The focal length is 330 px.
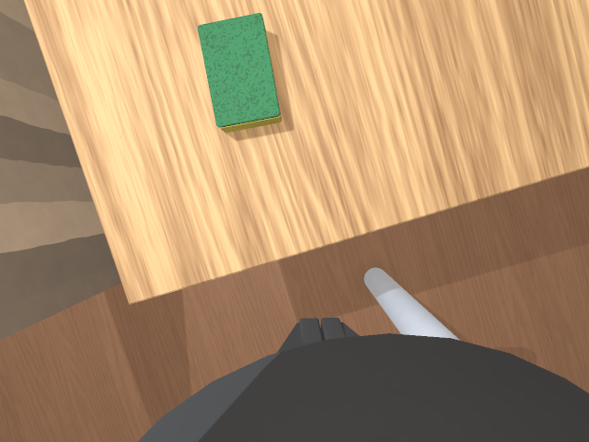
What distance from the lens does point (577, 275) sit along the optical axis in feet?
4.129

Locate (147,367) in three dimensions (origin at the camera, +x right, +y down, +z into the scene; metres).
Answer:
(-0.599, 0.599, 1.329)

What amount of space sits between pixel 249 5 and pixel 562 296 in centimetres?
150.8

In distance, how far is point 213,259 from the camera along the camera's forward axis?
0.412 m

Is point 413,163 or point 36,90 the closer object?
point 413,163

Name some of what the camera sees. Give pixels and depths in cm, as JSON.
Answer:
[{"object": "sponge", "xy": [239, 73], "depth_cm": 35.9}]

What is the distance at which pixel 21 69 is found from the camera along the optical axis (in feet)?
2.477

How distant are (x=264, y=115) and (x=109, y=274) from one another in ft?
2.308

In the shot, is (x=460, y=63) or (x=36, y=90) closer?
(x=460, y=63)

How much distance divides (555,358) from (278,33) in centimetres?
157.7

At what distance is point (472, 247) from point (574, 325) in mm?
509

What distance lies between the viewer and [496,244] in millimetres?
1258

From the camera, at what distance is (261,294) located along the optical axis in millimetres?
1295

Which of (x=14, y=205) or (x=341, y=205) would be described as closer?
(x=341, y=205)

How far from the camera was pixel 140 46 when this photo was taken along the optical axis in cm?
39.5

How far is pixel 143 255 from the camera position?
0.414 meters

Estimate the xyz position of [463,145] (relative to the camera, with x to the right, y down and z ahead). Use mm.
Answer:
(204, -92, 394)

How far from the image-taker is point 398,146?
39.6cm
